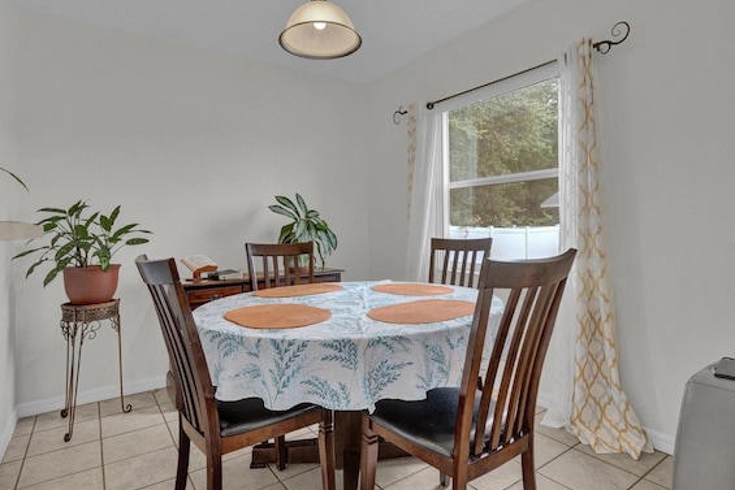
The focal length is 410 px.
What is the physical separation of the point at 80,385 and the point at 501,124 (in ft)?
10.7

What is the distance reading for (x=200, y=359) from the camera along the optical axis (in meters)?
1.23

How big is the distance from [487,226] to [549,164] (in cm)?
60

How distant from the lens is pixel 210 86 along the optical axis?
310 cm

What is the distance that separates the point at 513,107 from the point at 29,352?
135 inches

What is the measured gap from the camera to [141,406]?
259cm

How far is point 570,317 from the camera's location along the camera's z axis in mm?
2197

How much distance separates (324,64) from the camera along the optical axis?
3.43m

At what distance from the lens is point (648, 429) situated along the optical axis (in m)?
2.04

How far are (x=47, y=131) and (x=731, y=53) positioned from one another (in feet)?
11.9

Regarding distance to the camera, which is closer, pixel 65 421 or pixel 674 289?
pixel 674 289

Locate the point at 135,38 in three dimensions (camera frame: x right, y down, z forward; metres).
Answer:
(-1.61, -1.44, 2.82)

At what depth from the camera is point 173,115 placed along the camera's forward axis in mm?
2955

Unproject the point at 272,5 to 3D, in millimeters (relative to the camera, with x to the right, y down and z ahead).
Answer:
(-592, -1490, 2532)

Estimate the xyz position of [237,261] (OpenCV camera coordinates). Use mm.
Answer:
(-1030, 133, 3227)

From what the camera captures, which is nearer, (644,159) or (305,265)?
(644,159)

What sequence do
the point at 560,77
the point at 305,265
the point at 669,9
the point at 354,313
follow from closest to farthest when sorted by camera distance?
the point at 354,313
the point at 669,9
the point at 560,77
the point at 305,265

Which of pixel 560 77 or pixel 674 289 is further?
pixel 560 77

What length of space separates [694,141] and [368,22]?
2.00 m

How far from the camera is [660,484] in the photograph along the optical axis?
1723 millimetres

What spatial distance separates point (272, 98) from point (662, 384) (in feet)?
10.6

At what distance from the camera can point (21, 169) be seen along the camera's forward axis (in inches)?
96.5

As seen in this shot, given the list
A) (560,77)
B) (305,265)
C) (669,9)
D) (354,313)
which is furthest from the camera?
(305,265)
